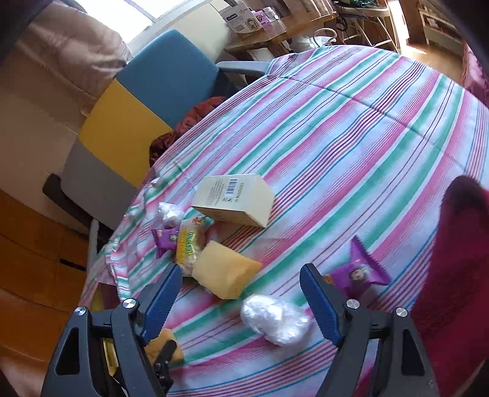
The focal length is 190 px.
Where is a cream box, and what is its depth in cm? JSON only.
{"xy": [235, 198], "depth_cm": 22.0}
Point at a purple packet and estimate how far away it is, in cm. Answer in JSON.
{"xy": [165, 240], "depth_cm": 31.9}
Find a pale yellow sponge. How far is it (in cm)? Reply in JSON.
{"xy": [223, 272], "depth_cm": 20.7}
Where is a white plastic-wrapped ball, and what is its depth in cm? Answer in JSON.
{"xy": [275, 316], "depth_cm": 14.8}
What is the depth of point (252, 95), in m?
0.405
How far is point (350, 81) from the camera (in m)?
0.250
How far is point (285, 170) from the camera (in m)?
0.260
